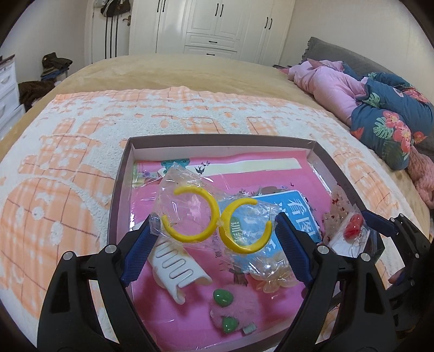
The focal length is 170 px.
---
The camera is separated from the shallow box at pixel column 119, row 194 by 135 mm.
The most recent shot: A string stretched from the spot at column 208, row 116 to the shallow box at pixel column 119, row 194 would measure 230 mm.
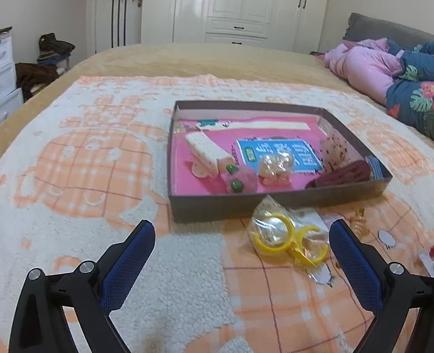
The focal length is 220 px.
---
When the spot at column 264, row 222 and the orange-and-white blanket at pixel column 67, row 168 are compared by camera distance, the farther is the orange-and-white blanket at pixel column 67, row 168.
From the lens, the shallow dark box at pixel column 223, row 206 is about 205 mm away.
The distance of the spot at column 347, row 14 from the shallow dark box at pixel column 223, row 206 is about 2831 mm.
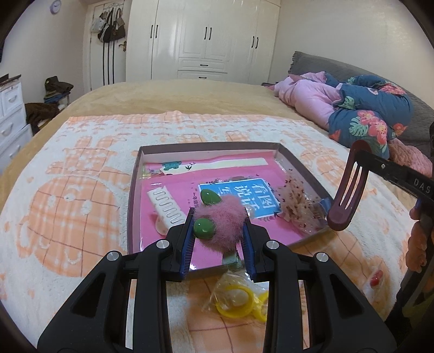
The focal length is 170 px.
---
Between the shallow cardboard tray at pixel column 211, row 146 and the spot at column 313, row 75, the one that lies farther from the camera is the spot at column 313, row 75.
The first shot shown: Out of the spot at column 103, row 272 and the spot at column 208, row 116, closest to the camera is the spot at column 103, row 272.
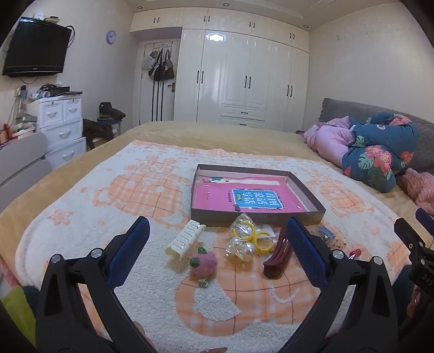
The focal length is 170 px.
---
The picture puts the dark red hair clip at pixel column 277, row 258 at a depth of 216 mm.
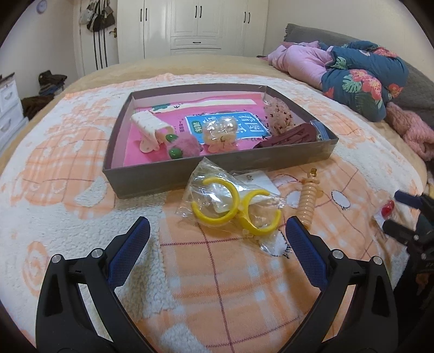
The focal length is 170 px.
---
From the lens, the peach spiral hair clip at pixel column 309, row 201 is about 143 mm away.
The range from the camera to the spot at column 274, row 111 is 213 mm.
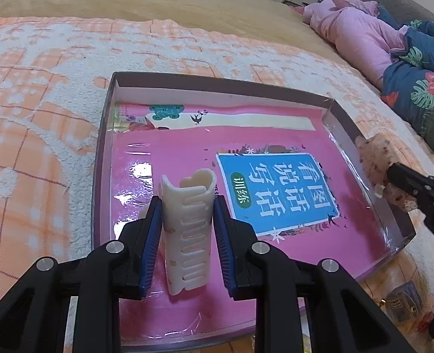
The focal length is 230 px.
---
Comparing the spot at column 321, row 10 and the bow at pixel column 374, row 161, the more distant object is the spot at column 321, row 10.
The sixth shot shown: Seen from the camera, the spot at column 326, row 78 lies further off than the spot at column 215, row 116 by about 211 mm.
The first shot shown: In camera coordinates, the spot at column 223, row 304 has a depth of 85 mm.
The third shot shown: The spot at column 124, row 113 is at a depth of 505 mm.
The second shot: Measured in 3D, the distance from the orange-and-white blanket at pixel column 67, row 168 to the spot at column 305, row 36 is 3032 mm.
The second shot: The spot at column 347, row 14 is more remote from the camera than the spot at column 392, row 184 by 1372 mm.
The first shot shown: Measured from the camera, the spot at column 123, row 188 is 147 mm away.
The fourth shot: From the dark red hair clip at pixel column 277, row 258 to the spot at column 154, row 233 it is 204 mm.
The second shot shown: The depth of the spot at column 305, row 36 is 2236 mm.
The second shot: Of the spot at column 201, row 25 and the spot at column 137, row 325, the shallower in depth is the spot at column 137, row 325.
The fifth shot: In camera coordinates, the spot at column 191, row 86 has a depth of 301 mm.
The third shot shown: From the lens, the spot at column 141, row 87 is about 962 mm away.
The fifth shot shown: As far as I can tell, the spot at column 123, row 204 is 141 mm from the camera.
